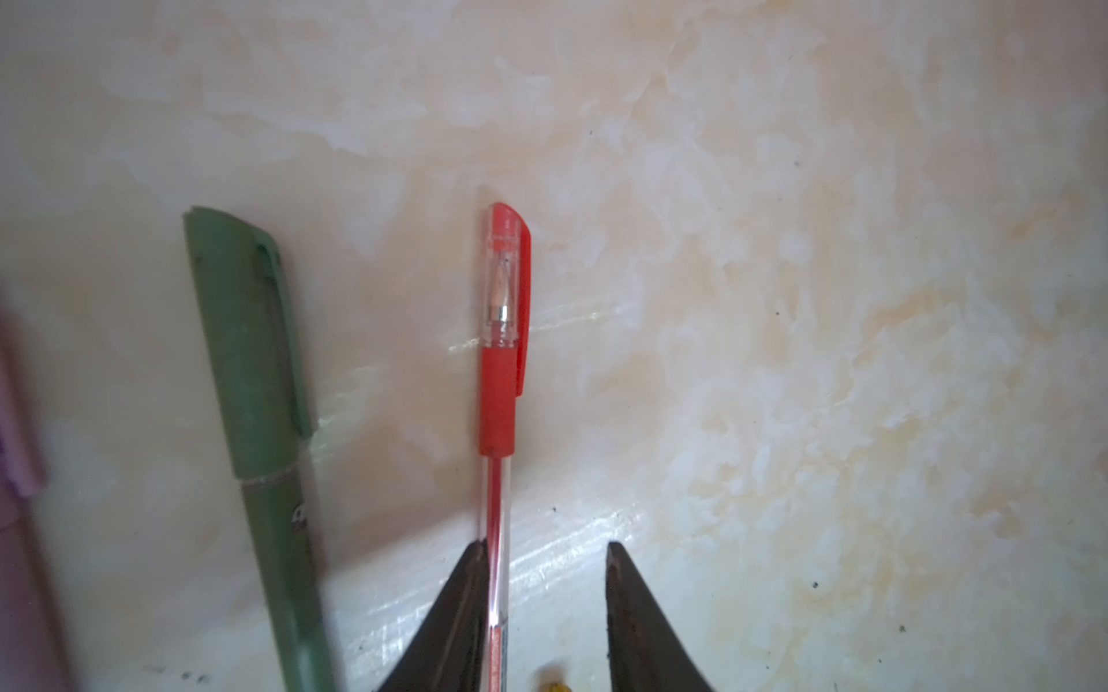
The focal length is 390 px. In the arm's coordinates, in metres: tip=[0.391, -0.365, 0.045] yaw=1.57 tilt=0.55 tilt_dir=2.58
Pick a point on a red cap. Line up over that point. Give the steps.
Red cap: at (508, 281)
Going straight down, the gripper lands at: (513, 510)
Error right in the image ≈ -0.003 m
Error up in the image ≈ 0.066 m
Image right, in the arm's axes = (cos(yaw), sin(yaw)) = (cos(1.57), sin(1.57)) = (0.001, 1.000)
Image up, in the arm's axes = (-sin(yaw), cos(yaw)) = (-1.000, 0.001)
Move = error right × image right + error up × image up = -0.003 × (0.001, 1.000) + 0.066 × (-1.000, 0.001) = (-0.066, -0.003) m
New position = tip + move = (0.391, -0.365) + (-0.066, -0.003) = (0.325, -0.368) m
Distance to move = √((-0.066)² + (-0.003)²) = 0.066 m
Lined up to begin with (within 0.02 m)? 0.066 ≥ 0.02, so no
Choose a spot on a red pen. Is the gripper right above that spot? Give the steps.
Red pen: at (498, 478)
Going straight down, the gripper lands at: (513, 510)
Error right in the image ≈ -0.005 m
Error up in the image ≈ 0.010 m
Image right, in the arm's axes = (cos(yaw), sin(yaw)) = (cos(1.57), sin(1.57)) = (0.001, 1.000)
Image up, in the arm's axes = (-sin(yaw), cos(yaw)) = (-1.000, 0.001)
Move = error right × image right + error up × image up = -0.005 × (0.001, 1.000) + 0.010 × (-1.000, 0.001) = (-0.010, -0.005) m
New position = tip + move = (0.391, -0.365) + (-0.010, -0.005) = (0.381, -0.370) m
Distance to move = √((-0.010)² + (-0.005)²) = 0.011 m
Lined up (within 0.02 m)? 0.011 < 0.02, so yes
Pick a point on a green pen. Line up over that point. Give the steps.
Green pen: at (264, 478)
Going straight down, the gripper lands at: (513, 510)
Error right in the image ≈ -0.063 m
Error up in the image ≈ 0.020 m
Image right, in the arm's axes = (cos(yaw), sin(yaw)) = (cos(1.57), sin(1.57)) = (0.001, 1.000)
Image up, in the arm's axes = (-sin(yaw), cos(yaw)) = (-1.000, 0.001)
Move = error right × image right + error up × image up = -0.063 × (0.001, 1.000) + 0.020 × (-1.000, 0.001) = (-0.020, -0.063) m
New position = tip + move = (0.391, -0.365) + (-0.020, -0.063) = (0.371, -0.428) m
Distance to move = √((-0.020)² + (-0.063)²) = 0.066 m
Lined up to begin with (within 0.02 m)? 0.066 ≥ 0.02, so no
